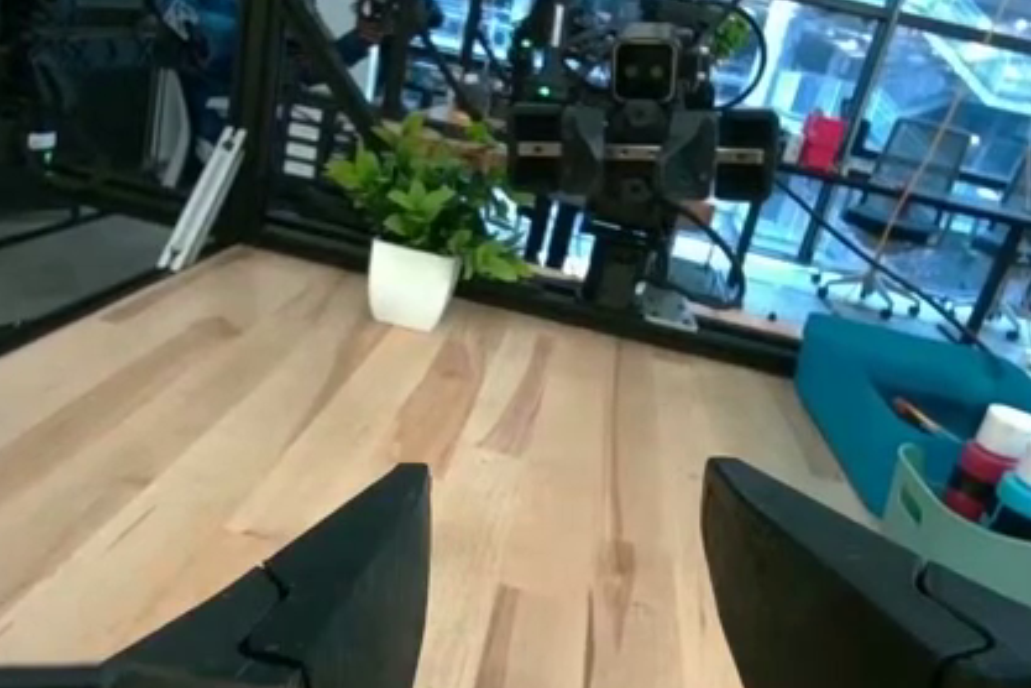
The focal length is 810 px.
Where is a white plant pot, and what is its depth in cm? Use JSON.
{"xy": [409, 275], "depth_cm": 64.0}
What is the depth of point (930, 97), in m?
4.387
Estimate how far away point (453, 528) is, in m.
0.417
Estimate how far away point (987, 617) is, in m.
0.064
